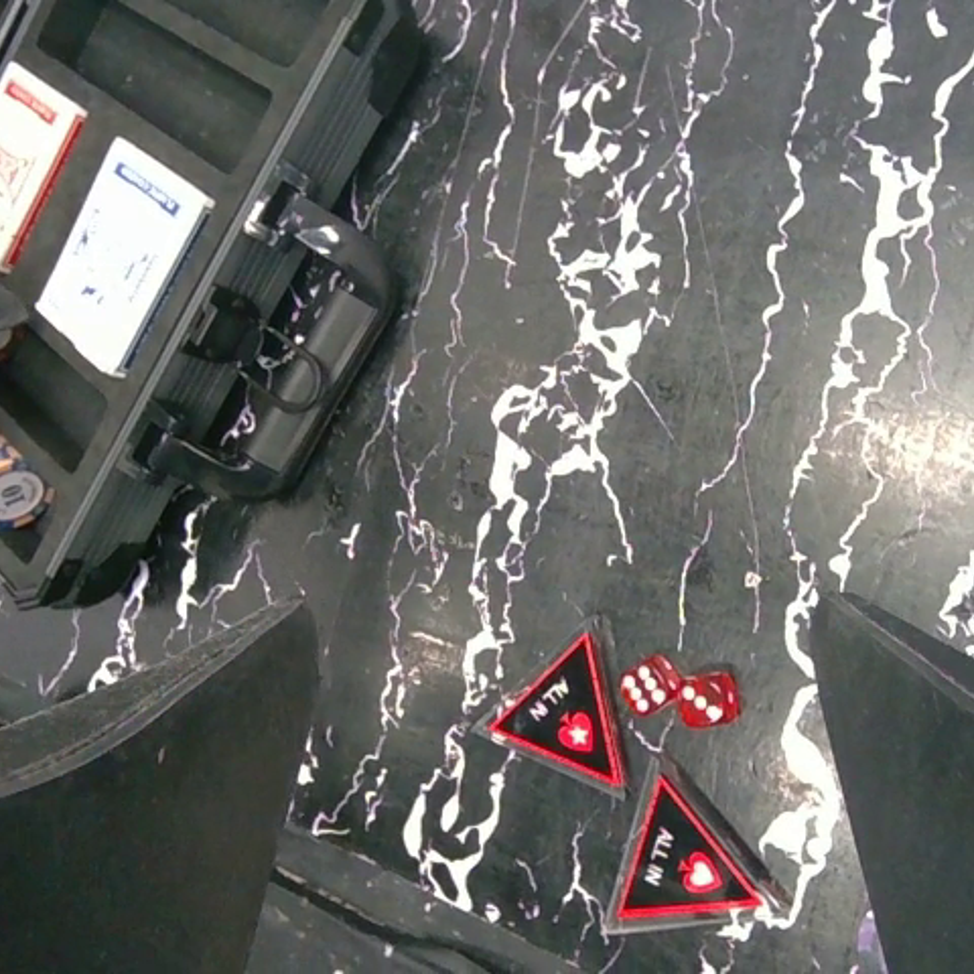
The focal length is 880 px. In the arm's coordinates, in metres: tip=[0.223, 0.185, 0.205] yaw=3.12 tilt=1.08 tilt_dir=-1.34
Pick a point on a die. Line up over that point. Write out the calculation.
Die: pixel (650, 684)
Where the gripper would land: (772, 614)
Offset right in the image ≈ -0.041 m
Offset up in the image ≈ -0.025 m
Image right, in the arm's axes = (cos(yaw), sin(yaw)) = (cos(3.12), sin(3.12)) = (-1.000, 0.022)
Image up, in the arm's axes = (-sin(yaw), cos(yaw)) = (-0.022, -1.000)
Move = offset right * image right + offset up * image up = -0.041 * (-1.000, 0.022) + (-0.025) * (-0.022, -1.000) = (0.042, 0.024) m
Target = tip + move = (0.223, 0.185) + (0.042, 0.024) = (0.265, 0.209) m
Distance to move = sqrt(0.042^2 + 0.024^2) = 0.048 m
Lined up already (within 0.02 m)? 0.048 >= 0.02, so no
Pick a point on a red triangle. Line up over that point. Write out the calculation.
Red triangle: pixel (554, 721)
Where the gripper would land: (772, 614)
Offset right in the image ≈ -0.085 m
Offset up in the image ≈ -0.041 m
Image right, in the arm's axes = (cos(yaw), sin(yaw)) = (cos(3.12), sin(3.12)) = (-1.000, 0.022)
Image up, in the arm's axes = (-sin(yaw), cos(yaw)) = (-0.022, -1.000)
Move = offset right * image right + offset up * image up = -0.085 * (-1.000, 0.022) + (-0.041) * (-0.022, -1.000) = (0.086, 0.039) m
Target = tip + move = (0.223, 0.185) + (0.086, 0.039) = (0.309, 0.224) m
Distance to move = sqrt(0.086^2 + 0.039^2) = 0.094 m
Lined up already (within 0.02 m)? 0.094 >= 0.02, so no
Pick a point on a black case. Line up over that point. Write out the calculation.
Black case: pixel (250, 86)
Where the gripper would land: (772, 614)
Offset right in the image ≈ -0.219 m
Offset up in the image ≈ 0.244 m
Image right, in the arm's axes = (cos(yaw), sin(yaw)) = (cos(3.12), sin(3.12)) = (-1.000, 0.022)
Image up, in the arm's axes = (-sin(yaw), cos(yaw)) = (-0.022, -1.000)
Move = offset right * image right + offset up * image up = -0.219 * (-1.000, 0.022) + 0.244 * (-0.022, -1.000) = (0.214, -0.249) m
Target = tip + move = (0.223, 0.185) + (0.214, -0.249) = (0.437, -0.064) m
Distance to move = sqrt(0.214^2 + (-0.249)^2) = 0.328 m
Lined up already (within 0.02 m)? 0.328 >= 0.02, so no
